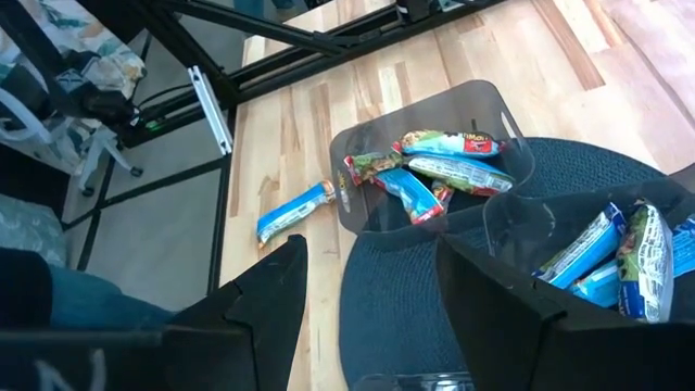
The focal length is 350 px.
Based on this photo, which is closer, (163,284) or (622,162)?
(622,162)

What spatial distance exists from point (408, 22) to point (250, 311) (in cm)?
58.8

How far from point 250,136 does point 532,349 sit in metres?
0.601

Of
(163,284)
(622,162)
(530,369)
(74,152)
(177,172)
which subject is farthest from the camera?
(74,152)

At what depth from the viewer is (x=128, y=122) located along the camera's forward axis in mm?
699

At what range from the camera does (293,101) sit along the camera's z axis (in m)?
0.612

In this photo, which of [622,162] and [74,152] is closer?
[622,162]

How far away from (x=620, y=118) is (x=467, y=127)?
163 millimetres

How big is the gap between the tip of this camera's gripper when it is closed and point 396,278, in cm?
30.8

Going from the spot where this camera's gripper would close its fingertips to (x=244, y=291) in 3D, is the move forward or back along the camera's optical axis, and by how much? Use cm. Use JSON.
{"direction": "back", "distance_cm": 4.1}

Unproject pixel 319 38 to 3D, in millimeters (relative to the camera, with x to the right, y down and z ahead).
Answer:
(-41, -249, 569)

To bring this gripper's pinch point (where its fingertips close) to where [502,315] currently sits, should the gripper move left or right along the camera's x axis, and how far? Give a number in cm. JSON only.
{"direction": "right", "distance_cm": 2.1}

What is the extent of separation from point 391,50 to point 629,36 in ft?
1.021

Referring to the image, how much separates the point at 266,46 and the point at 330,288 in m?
0.513

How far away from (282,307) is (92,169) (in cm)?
279.5

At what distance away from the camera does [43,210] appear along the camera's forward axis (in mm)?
2049

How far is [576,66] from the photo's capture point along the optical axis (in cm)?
43.5

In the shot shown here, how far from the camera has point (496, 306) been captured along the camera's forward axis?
7.3 cm

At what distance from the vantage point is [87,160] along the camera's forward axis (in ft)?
7.455

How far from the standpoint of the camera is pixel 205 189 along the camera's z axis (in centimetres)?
186.4

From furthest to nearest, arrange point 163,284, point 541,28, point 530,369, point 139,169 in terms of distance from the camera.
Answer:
1. point 139,169
2. point 163,284
3. point 541,28
4. point 530,369

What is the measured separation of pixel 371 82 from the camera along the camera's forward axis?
56.1cm

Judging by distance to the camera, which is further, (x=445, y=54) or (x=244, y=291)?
(x=445, y=54)

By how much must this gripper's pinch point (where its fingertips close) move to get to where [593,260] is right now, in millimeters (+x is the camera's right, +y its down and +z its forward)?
(210, 41, 202)

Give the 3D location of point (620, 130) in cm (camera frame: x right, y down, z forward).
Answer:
(29.9, -6.8, 38.1)

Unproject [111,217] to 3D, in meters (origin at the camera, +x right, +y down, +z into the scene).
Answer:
(-1.378, 0.144, 2.068)

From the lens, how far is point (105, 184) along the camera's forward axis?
225.0 centimetres
